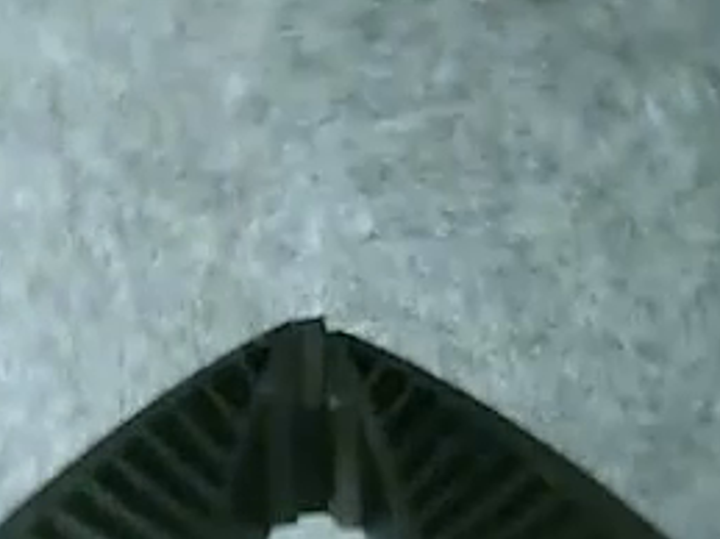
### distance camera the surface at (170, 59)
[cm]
Estimated at 19.4 cm.

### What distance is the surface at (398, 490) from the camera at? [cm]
The surface at (398, 490) sits about 10.8 cm away.

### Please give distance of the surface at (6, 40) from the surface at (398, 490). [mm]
Best guess: 117 mm.

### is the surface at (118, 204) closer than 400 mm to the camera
yes

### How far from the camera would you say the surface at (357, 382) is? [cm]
About 12.3 cm.

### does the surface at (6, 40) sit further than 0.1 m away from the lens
yes

